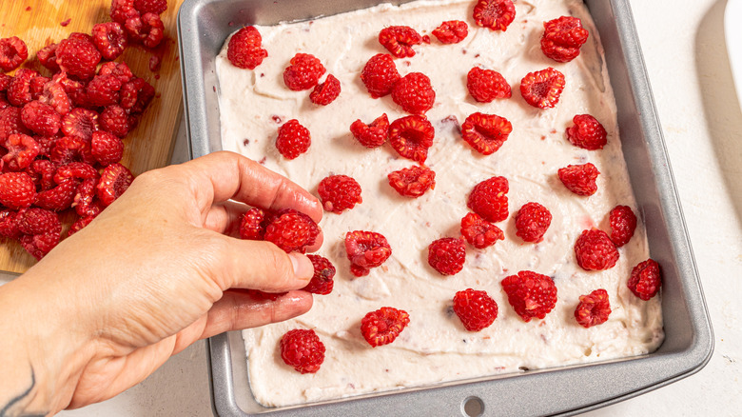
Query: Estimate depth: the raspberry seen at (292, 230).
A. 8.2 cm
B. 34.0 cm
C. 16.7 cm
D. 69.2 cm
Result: B. 34.0 cm
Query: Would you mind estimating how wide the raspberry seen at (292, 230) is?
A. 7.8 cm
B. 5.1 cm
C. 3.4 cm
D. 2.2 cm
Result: D. 2.2 cm
